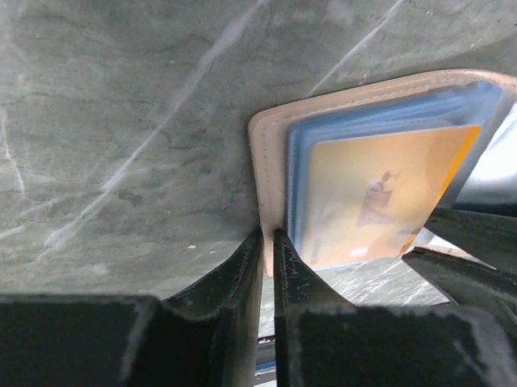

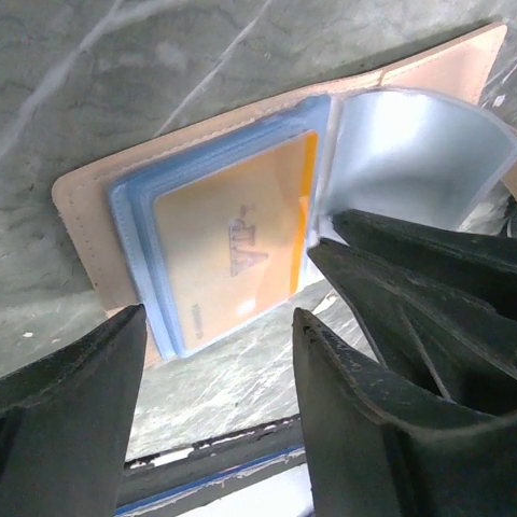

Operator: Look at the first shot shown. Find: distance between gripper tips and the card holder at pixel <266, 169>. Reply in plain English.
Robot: About 4.1 cm straight-line.
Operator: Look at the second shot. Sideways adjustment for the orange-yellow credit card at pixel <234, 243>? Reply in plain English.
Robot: 0.5 cm to the right, roughly.
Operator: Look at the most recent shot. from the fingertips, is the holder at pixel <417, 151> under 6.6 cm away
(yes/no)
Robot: No.
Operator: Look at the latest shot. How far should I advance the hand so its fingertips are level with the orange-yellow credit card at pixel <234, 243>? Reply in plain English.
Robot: Roughly 2.4 cm ahead of the tips.
